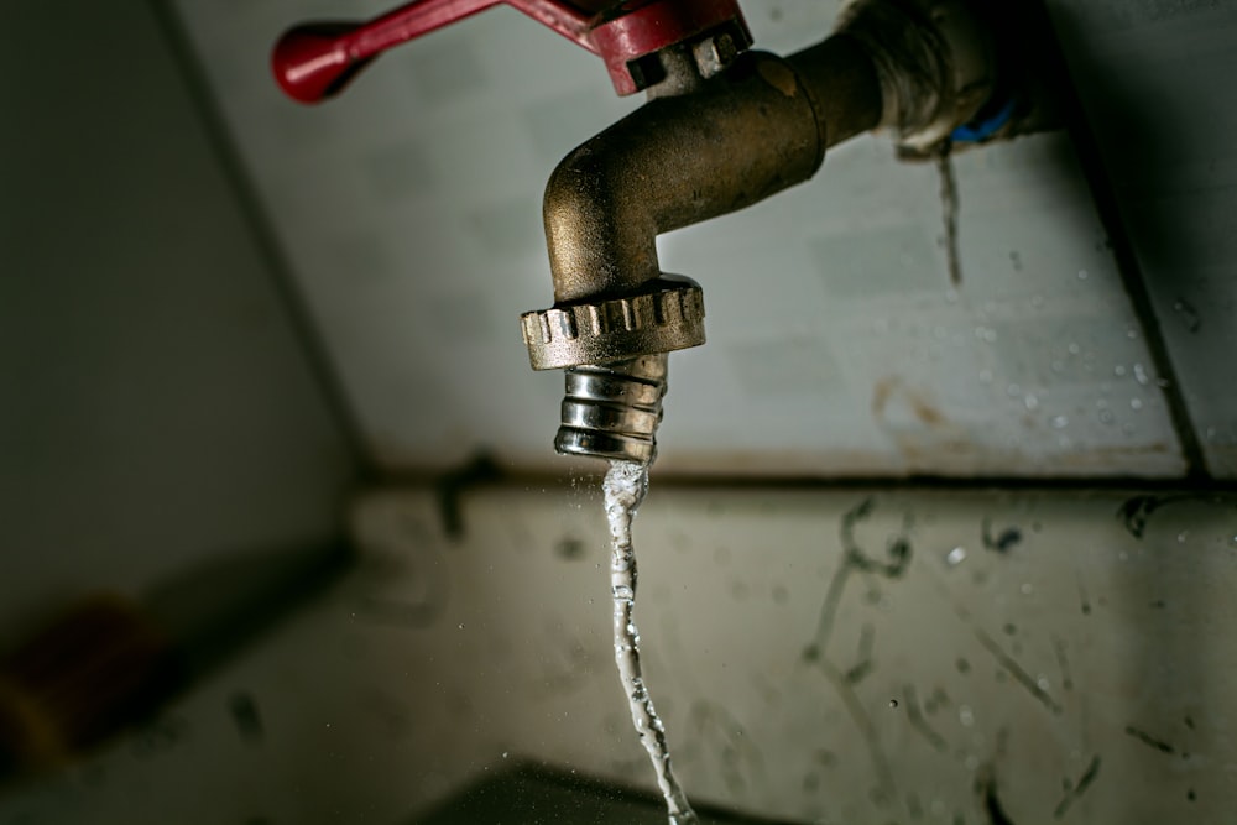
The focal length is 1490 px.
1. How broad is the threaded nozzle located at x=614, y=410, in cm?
Maybe 2.0 cm.
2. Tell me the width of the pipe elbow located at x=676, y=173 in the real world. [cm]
Roughly 2.2 cm.
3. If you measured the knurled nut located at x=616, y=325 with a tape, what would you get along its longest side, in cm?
Estimated 3.0 cm.
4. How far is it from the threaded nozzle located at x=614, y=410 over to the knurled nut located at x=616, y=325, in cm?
1.6 cm
